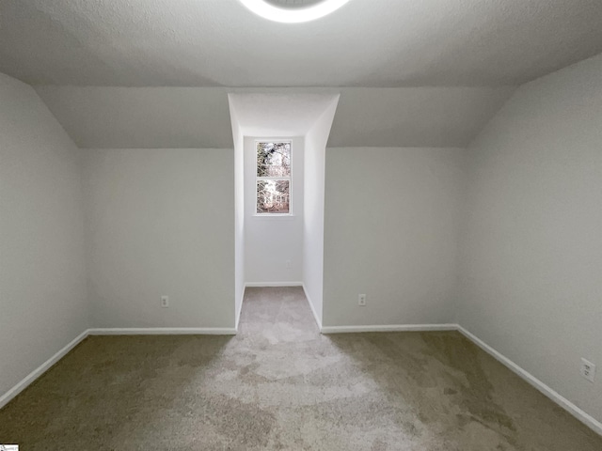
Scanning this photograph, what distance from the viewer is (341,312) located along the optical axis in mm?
3197

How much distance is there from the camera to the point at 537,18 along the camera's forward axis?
58.9 inches

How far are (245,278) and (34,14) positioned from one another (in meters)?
3.78

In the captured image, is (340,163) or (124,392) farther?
(340,163)

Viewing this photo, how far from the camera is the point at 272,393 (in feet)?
7.28

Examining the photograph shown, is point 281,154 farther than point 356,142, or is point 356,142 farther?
point 281,154

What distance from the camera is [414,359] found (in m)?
2.68

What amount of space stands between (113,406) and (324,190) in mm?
2360

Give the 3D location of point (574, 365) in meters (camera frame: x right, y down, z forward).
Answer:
(1.79, 0.91, 2.07)

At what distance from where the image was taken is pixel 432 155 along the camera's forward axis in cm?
312

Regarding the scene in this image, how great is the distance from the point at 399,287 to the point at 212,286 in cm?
189

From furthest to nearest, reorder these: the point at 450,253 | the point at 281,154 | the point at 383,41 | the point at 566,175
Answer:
the point at 281,154, the point at 450,253, the point at 566,175, the point at 383,41

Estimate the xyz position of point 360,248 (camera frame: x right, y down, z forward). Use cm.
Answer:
(60, 23, 317)

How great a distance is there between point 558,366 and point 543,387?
0.21 meters

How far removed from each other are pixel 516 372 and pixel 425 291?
3.25 feet

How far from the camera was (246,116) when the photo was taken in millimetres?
3322

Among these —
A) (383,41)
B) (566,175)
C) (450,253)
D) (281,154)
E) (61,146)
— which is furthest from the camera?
(281,154)

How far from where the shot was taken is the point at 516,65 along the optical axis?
206 centimetres

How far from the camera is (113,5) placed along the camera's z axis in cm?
139

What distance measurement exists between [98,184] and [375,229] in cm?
271

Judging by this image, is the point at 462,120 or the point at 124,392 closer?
the point at 124,392

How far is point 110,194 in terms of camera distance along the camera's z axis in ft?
9.85

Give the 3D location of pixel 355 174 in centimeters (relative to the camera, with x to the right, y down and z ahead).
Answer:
(53, -50, 310)
